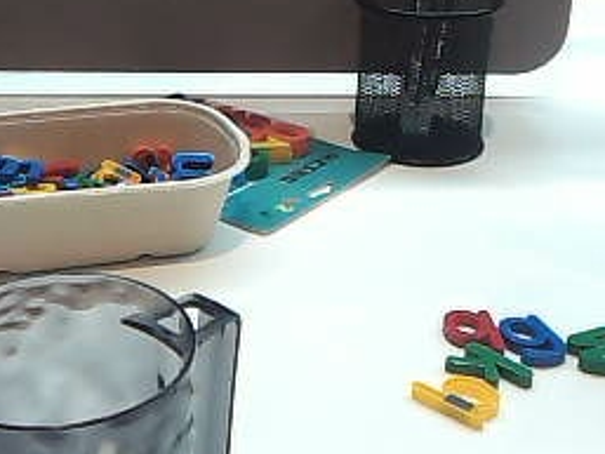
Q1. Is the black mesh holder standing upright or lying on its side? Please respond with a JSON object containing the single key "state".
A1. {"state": "upright"}

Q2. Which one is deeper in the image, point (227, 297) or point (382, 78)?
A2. point (382, 78)

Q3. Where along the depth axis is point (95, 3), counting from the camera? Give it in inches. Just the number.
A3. 27.8

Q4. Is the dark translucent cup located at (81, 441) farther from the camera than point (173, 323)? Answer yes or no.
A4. no

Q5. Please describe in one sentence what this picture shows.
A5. The picture shows a white tabletop holding a translucent grey cup with a handle, a beige container of colourful plastic letters, a black mesh holder, a teal card and several loose letters.

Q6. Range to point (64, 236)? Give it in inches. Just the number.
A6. 20.0

